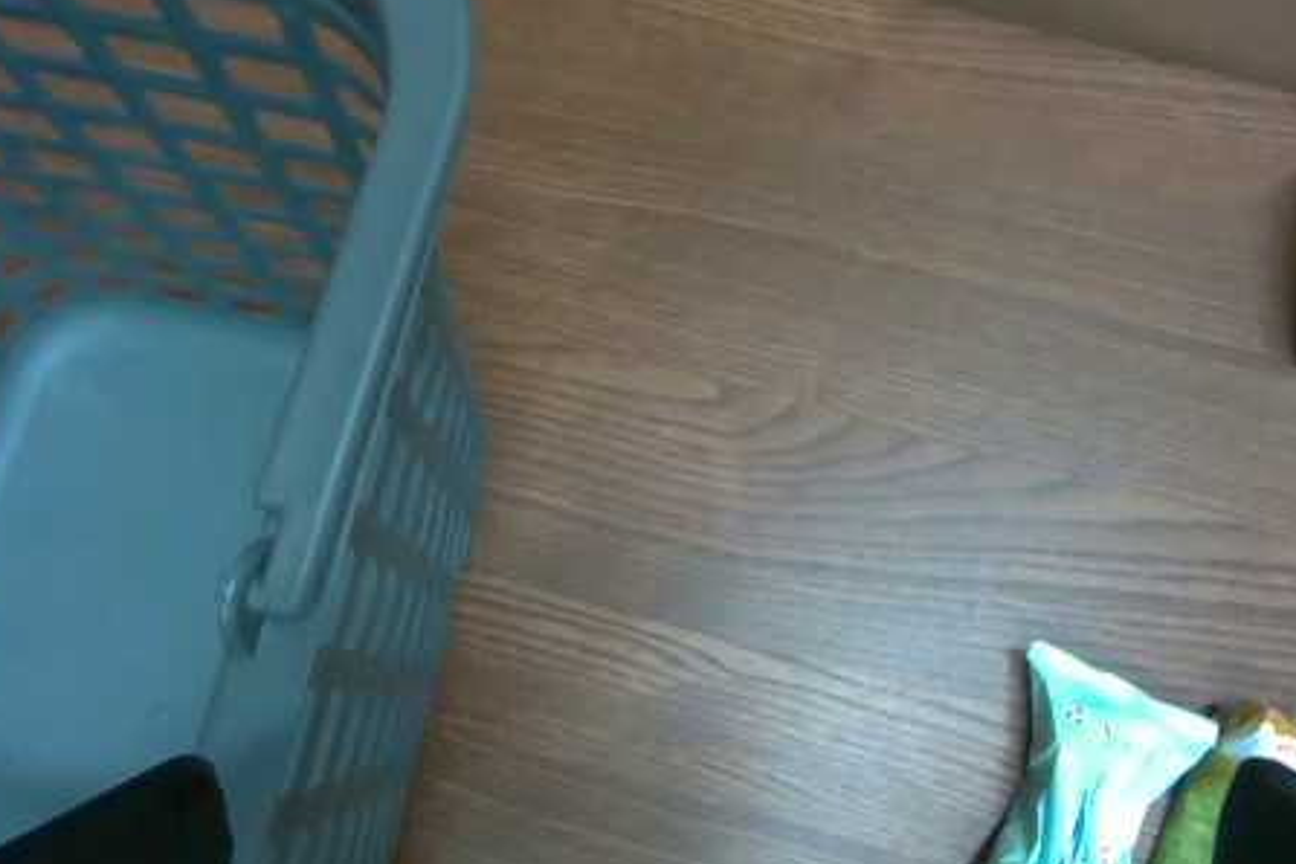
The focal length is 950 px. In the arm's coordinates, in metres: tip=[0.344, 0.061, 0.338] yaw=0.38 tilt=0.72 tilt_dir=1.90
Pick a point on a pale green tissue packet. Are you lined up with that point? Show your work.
Pale green tissue packet: pixel (1117, 740)
Where the gripper would land, going straight down: (670, 753)
Gap right in the picture ≈ 0.192 m
Gap up in the picture ≈ 0.006 m
Picture right, in the arm's axes = (cos(yaw), sin(yaw)) = (cos(0.38), sin(0.38)) = (0.929, 0.371)
Picture up, in the arm's axes = (-sin(yaw), cos(yaw)) = (-0.371, 0.929)
Move = gap right × picture right + gap up × picture up = 0.192 × (0.929, 0.371) + 0.006 × (-0.371, 0.929) = (0.176, 0.077) m
Goal = tip + move = (0.344, 0.061) + (0.176, 0.077) = (0.520, 0.138) m
Length of the move = √(0.176² + 0.077²) = 0.192 m
Lined up (within 0.02 m)? 0.192 ≥ 0.02, so no
